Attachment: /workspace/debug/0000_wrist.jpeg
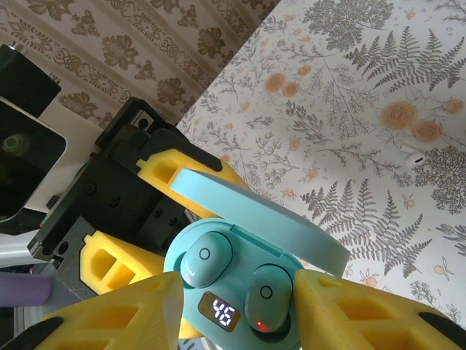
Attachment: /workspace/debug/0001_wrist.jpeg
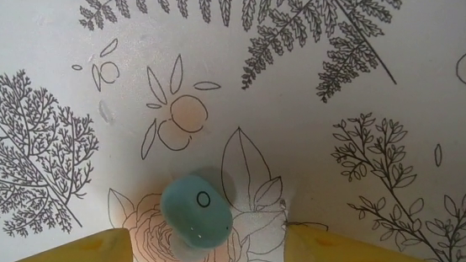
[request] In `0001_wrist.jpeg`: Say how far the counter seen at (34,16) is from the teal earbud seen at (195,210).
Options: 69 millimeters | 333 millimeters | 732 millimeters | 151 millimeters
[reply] 69 millimeters
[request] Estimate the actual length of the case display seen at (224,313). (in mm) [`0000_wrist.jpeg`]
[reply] 15 millimeters
